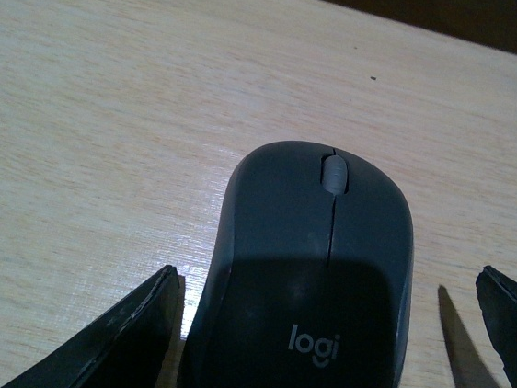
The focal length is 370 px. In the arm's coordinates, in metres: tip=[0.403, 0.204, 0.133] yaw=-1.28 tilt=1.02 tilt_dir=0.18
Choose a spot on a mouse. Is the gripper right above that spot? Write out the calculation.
Mouse: pixel (313, 268)
Spot straight below the gripper: (323, 281)
Offset right in the image ≈ -0.006 m
Offset up in the image ≈ 0.000 m
Image right, in the arm's axes = (cos(yaw), sin(yaw)) = (cos(-1.28), sin(-1.28)) = (0.287, -0.958)
Image up, in the arm's axes = (-sin(yaw), cos(yaw)) = (0.958, 0.287)
Move = offset right * image right + offset up * image up = -0.006 * (0.287, -0.958) + 0.000 * (0.958, 0.287) = (-0.002, 0.006) m
New position = tip + move = (0.403, 0.204) + (-0.002, 0.006) = (0.401, 0.210) m
Length of the move = sqrt((-0.002)^2 + 0.006^2) = 0.006 m
Lined up (within 0.02 m)? 0.006 < 0.02, so yes
